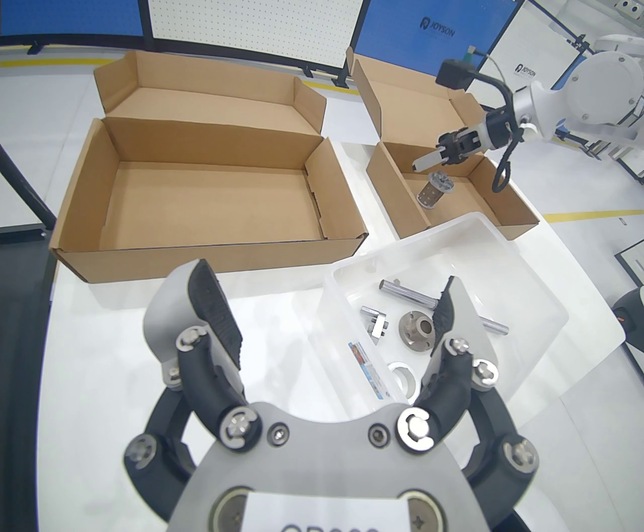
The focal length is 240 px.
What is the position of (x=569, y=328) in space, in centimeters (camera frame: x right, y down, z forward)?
(48.1, 11.6, 42.3)

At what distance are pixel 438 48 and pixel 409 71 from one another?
2.002m

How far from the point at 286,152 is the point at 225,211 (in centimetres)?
15.6

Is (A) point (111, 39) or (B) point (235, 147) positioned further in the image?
(A) point (111, 39)

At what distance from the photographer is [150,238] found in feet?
0.999

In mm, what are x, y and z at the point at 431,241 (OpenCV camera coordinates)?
(173, -40, 357)

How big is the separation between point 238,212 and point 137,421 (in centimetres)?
27.7

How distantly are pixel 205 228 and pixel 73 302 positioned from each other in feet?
0.549

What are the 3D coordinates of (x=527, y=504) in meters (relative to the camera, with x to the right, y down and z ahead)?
(0.245, 0.276, 0.241)

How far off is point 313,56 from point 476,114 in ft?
5.606

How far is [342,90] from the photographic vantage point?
1.835 m

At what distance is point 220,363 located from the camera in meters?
0.085

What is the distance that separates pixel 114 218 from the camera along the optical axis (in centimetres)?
30.5

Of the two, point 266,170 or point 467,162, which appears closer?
point 266,170

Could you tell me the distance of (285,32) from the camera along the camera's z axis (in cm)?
154.2

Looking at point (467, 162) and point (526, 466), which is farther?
point (467, 162)

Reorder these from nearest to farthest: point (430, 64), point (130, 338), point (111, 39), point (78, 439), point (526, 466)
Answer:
point (526, 466) → point (78, 439) → point (130, 338) → point (111, 39) → point (430, 64)

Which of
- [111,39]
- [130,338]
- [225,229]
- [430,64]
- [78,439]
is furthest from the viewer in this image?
[430,64]

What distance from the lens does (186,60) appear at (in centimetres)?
42.1

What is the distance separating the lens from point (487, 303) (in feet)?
1.255

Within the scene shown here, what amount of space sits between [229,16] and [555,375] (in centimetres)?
221.6

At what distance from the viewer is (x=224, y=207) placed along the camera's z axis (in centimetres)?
36.1

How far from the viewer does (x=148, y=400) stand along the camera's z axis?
8.63 inches
